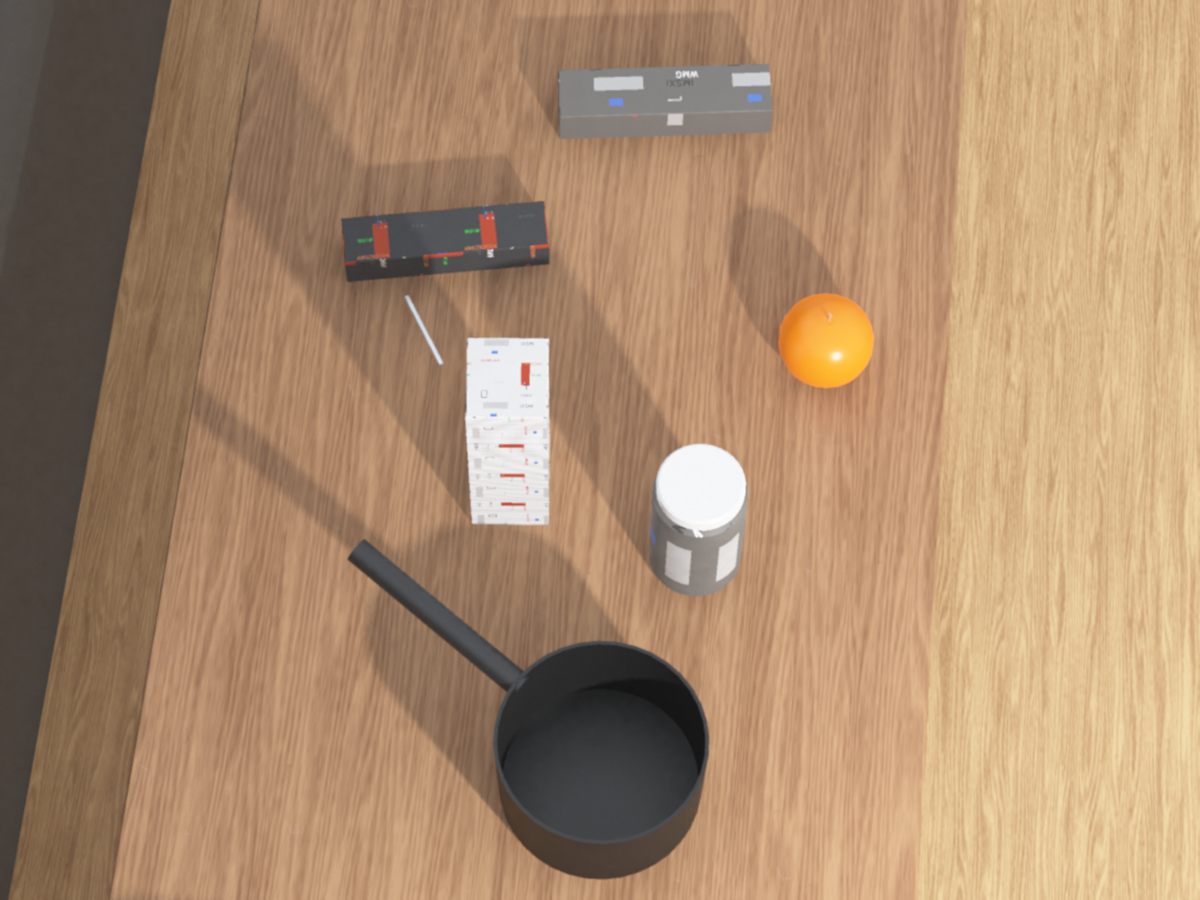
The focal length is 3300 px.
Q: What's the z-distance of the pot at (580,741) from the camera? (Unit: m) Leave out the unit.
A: 2.69
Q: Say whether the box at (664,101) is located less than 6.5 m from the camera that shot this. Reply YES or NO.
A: YES.
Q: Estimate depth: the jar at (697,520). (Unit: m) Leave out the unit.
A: 2.62
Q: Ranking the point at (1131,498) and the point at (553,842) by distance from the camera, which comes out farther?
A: point at (1131,498)
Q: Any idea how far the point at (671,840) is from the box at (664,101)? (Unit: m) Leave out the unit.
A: 0.68
